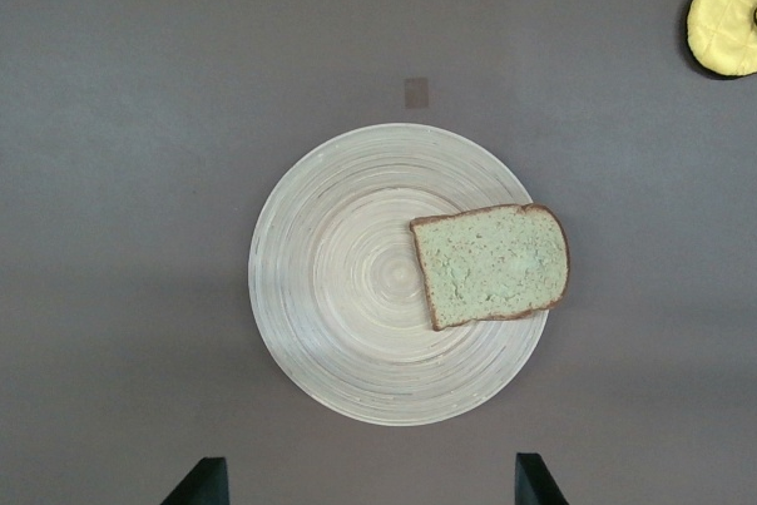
planar fingertip move to the bread seen at x=494, y=262: right 9.5 cm, up 5.3 cm
sideways offset of the plate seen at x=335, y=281 from fingertips: left 6.3 cm
forward distance from the fingertips along the gripper's axis to the plate: 34.8 cm
